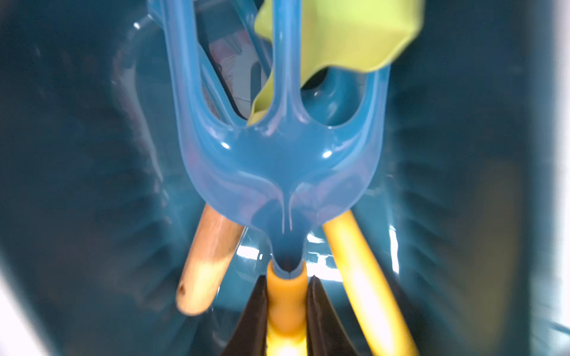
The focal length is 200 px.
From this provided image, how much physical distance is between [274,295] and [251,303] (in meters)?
0.01

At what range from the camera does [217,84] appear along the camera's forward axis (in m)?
0.11

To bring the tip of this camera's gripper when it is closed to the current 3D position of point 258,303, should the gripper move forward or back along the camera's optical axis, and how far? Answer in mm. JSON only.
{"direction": "back", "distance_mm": 20}

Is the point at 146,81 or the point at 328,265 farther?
the point at 328,265

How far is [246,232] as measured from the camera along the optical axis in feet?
0.43

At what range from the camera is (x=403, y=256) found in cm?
12.6

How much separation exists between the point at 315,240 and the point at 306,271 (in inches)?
1.68

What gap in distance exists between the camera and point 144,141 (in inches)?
4.34

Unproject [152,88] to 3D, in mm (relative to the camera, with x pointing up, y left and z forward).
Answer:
(42, 69, 103)

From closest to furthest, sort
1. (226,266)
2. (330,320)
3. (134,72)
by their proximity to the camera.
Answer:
(330,320) < (134,72) < (226,266)

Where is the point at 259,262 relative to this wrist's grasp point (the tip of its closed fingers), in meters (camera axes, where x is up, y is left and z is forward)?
(-0.005, 0.018, 0.041)

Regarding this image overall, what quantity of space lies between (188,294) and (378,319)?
110 millimetres

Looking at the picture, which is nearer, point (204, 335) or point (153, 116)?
point (153, 116)

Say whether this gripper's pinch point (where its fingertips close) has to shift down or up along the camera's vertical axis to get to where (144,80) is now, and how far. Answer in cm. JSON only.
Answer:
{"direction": "up", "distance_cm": 9.6}

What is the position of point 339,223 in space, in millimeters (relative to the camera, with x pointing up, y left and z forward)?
(-24, -29, 107)

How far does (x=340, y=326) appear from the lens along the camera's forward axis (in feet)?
0.21

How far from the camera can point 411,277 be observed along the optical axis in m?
0.12

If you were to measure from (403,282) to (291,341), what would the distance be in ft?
0.29

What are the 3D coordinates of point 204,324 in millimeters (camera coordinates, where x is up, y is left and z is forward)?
(-101, 59, 145)

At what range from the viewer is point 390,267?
5.16 inches

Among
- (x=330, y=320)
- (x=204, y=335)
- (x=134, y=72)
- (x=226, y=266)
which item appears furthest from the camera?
(x=204, y=335)

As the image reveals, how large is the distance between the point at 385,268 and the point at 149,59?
0.18 m

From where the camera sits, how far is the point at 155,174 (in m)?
0.12

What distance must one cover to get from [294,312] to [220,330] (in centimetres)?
10.3

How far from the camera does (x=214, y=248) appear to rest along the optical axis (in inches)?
4.43

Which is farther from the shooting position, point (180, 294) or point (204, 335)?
point (204, 335)

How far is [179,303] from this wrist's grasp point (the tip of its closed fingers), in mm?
76
